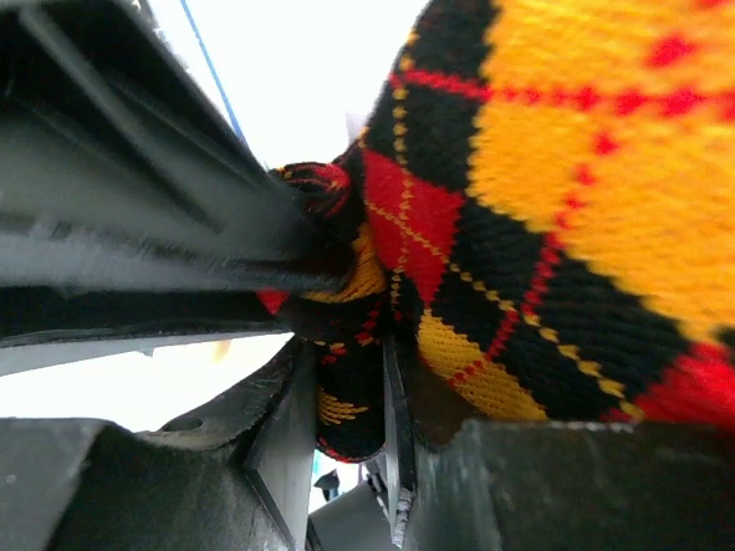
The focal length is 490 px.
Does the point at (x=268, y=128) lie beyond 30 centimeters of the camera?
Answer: Nope
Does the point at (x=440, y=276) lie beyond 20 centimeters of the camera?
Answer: Nope
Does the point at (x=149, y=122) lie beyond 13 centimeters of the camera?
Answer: Nope
